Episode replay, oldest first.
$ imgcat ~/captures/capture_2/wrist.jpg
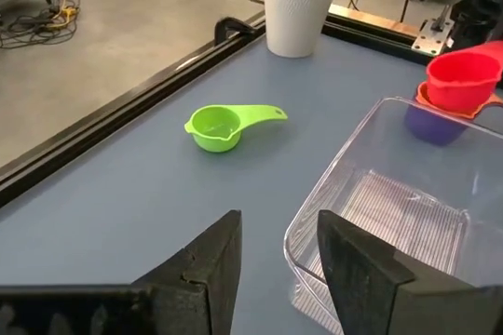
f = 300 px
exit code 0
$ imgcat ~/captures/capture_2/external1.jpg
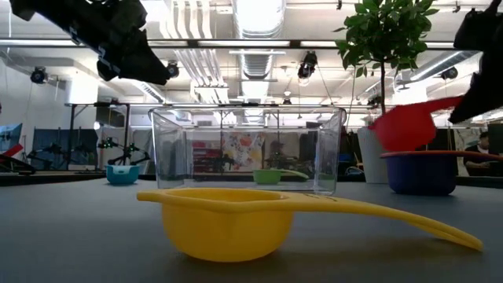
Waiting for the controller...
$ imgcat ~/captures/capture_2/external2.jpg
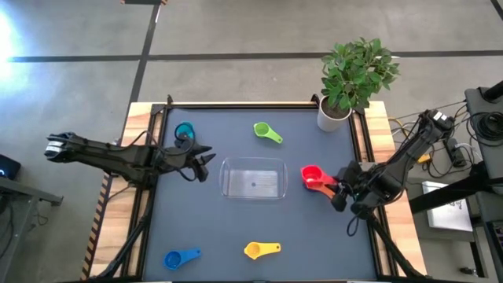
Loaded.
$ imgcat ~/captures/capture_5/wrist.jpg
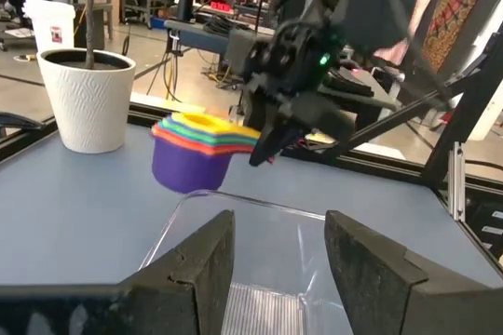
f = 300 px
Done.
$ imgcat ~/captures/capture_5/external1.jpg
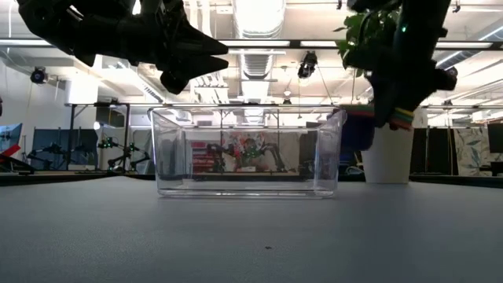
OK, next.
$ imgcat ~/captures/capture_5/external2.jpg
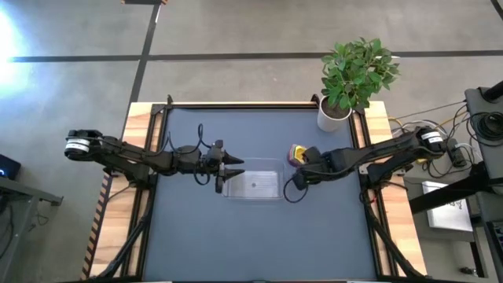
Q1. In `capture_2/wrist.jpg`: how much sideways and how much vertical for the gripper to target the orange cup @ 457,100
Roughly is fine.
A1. 22 cm to the right, then 1 cm up

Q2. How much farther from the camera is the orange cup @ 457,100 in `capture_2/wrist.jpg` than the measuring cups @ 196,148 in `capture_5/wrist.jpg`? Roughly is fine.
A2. 6 cm

